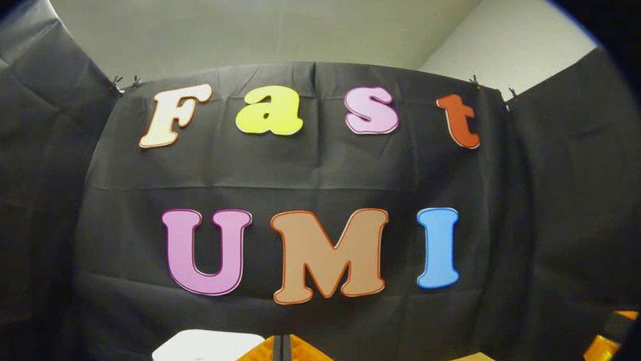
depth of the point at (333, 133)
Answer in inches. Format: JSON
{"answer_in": 31.5}
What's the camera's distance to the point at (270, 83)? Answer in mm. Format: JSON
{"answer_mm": 875}
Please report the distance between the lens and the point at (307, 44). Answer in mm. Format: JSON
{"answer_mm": 1866}
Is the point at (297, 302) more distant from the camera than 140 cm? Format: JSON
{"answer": false}
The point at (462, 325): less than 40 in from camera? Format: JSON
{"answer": true}
